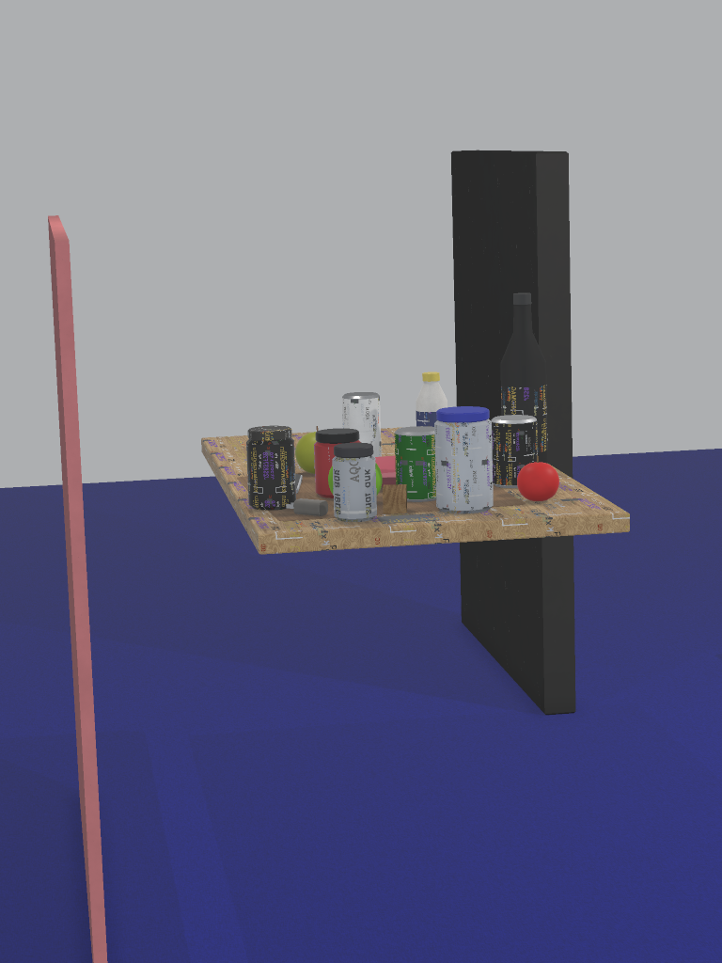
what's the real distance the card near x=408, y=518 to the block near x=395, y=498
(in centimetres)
Around 5 centimetres, point to point.
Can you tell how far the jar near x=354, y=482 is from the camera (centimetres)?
It's about 305 centimetres away.
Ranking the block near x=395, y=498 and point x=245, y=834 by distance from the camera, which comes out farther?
My answer is point x=245, y=834.
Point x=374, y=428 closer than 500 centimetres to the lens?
yes
